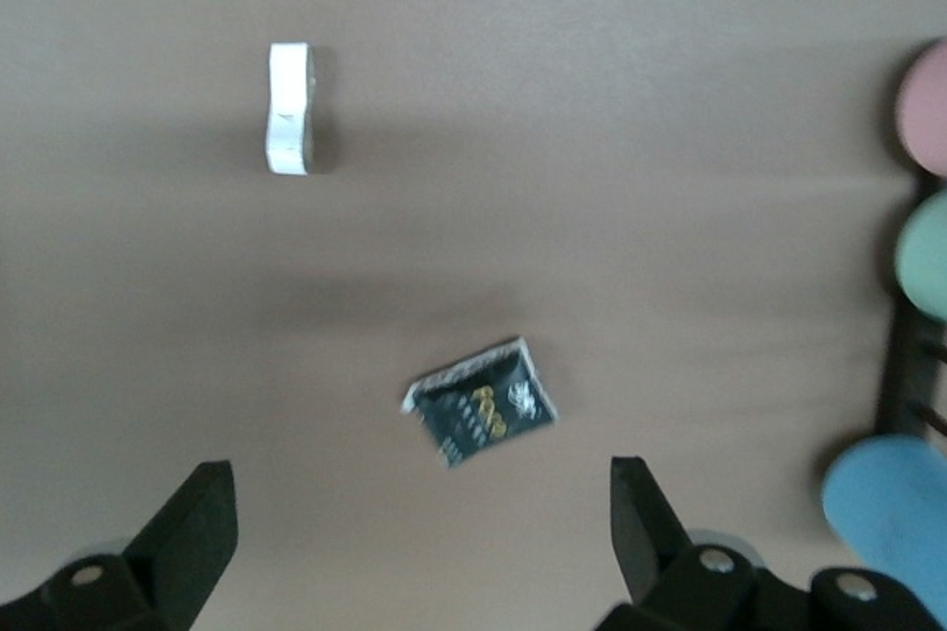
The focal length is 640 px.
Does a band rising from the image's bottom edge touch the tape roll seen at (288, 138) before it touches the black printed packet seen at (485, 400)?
no
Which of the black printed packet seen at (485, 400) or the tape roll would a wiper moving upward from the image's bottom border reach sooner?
the black printed packet
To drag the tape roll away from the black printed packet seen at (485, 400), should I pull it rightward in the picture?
no
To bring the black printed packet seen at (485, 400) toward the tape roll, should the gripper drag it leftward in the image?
yes
